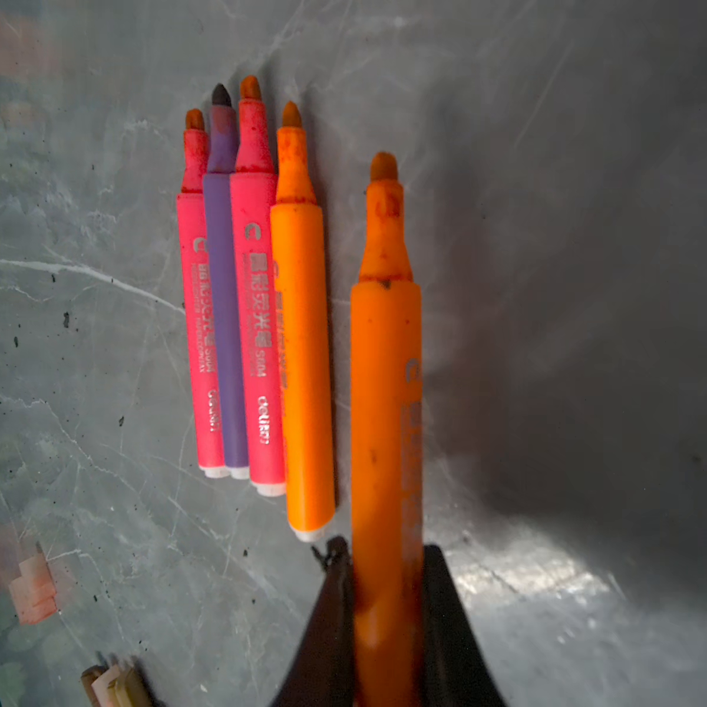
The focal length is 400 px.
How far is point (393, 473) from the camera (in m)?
0.070
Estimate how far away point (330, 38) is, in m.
0.112
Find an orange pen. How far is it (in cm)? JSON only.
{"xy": [372, 494], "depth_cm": 7.1}
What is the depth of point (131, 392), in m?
0.210
